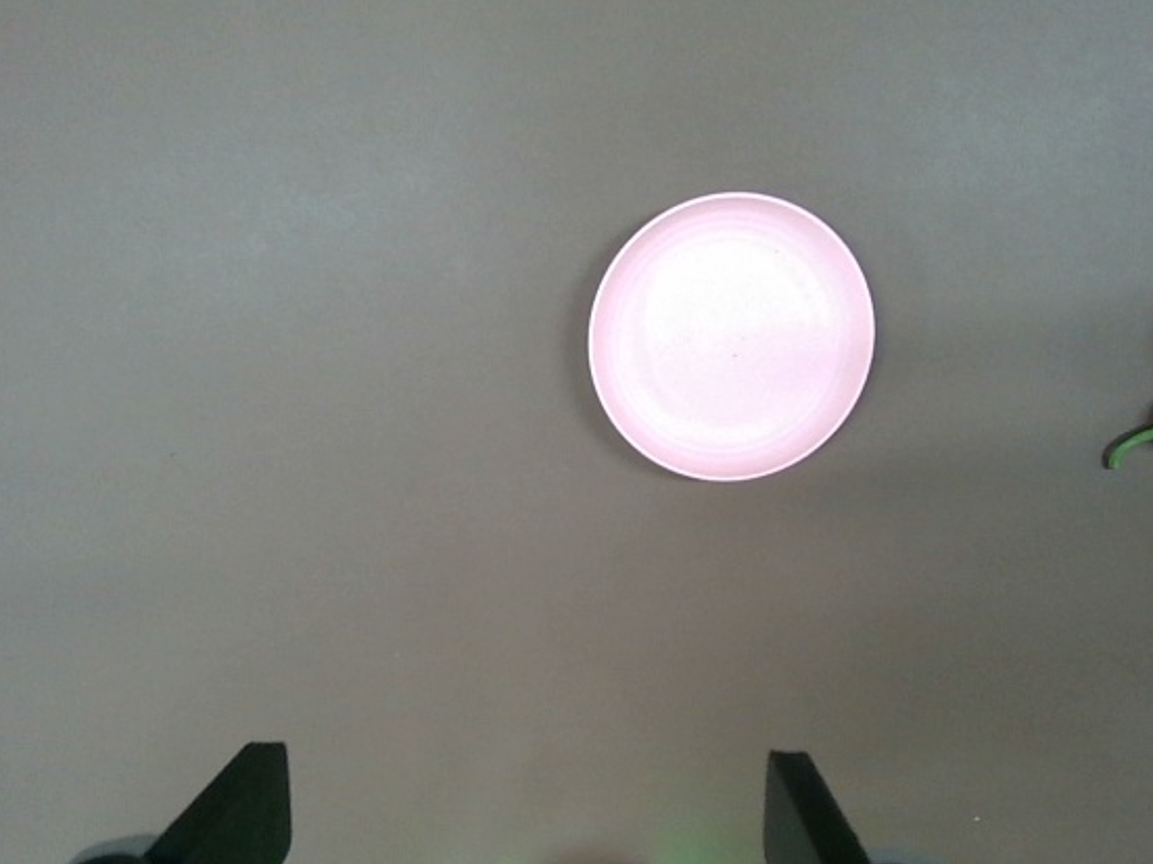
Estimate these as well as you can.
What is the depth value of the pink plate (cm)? 58.0
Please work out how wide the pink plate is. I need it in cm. 20.0
